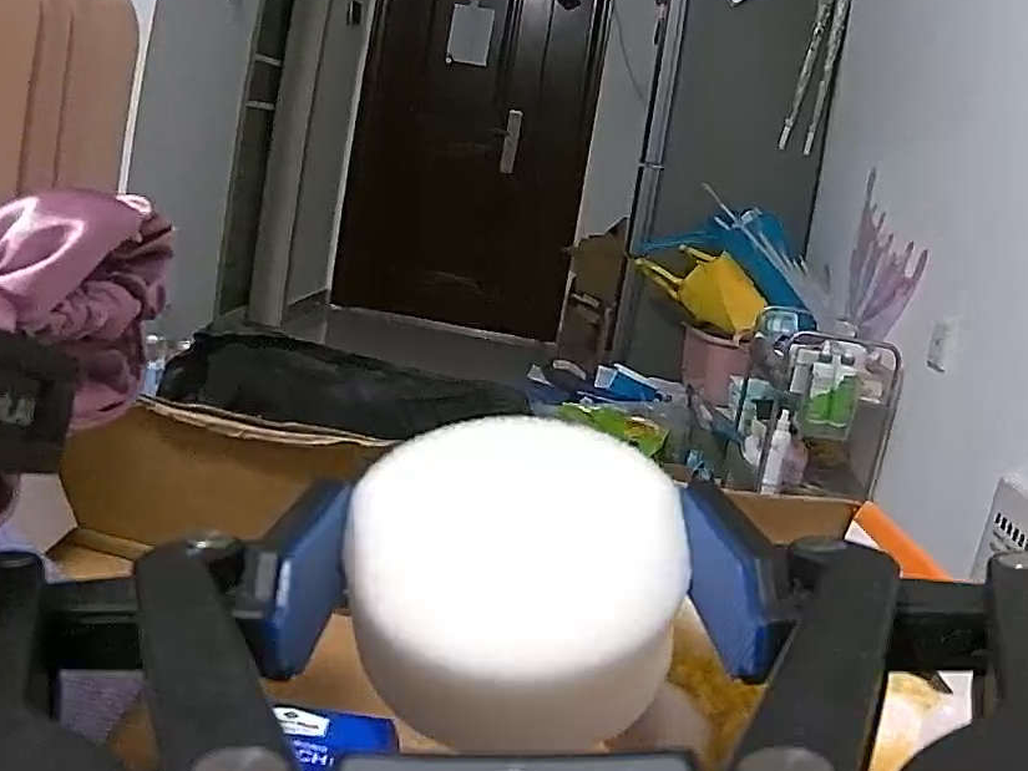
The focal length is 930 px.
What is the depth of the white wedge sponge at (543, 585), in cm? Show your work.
Physical size ≈ 4.5 cm
Opposite edges: (348, 585), (687, 585)
Size in pixels = 687 − 348 = 339 px
Distance = focal length × physical size ÷ size in pixels = 930 × 4.5 ÷ 339 = 12.3 cm
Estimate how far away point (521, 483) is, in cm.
12.6
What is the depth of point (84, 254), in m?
0.191
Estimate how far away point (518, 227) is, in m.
4.560
